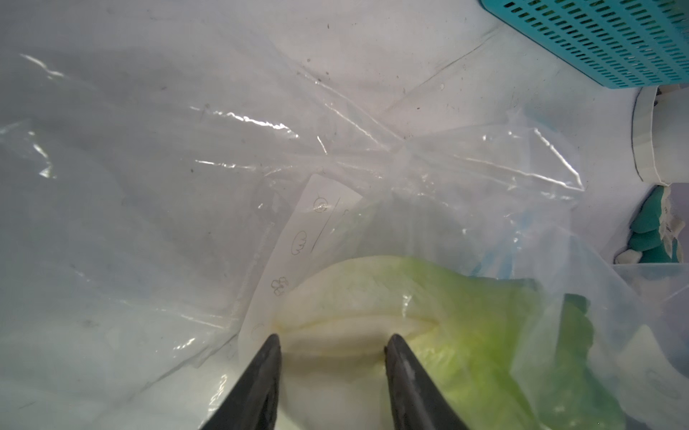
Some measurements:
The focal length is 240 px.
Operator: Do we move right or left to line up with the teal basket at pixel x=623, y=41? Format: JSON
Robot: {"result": "right"}
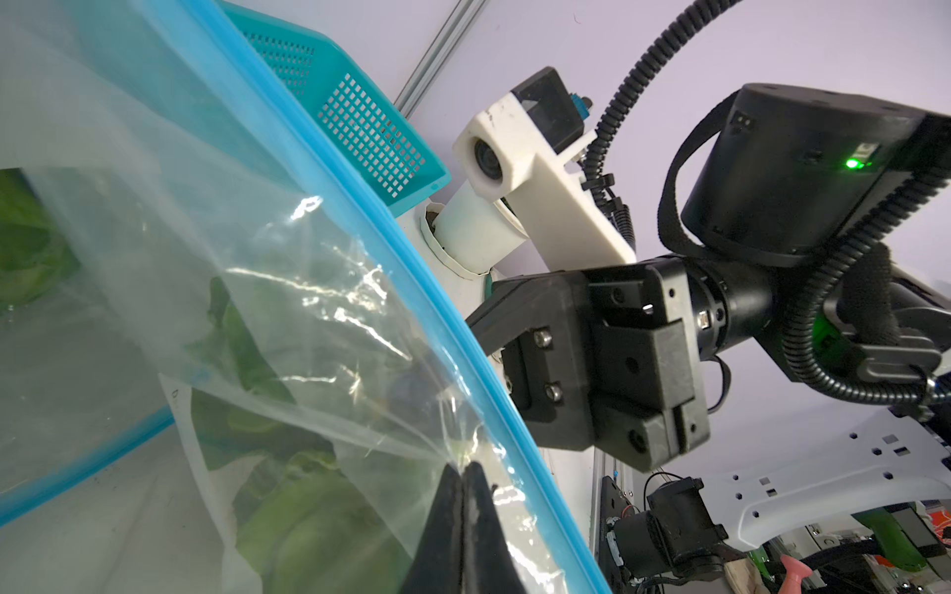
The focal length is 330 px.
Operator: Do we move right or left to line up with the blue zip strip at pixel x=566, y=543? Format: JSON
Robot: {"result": "right"}
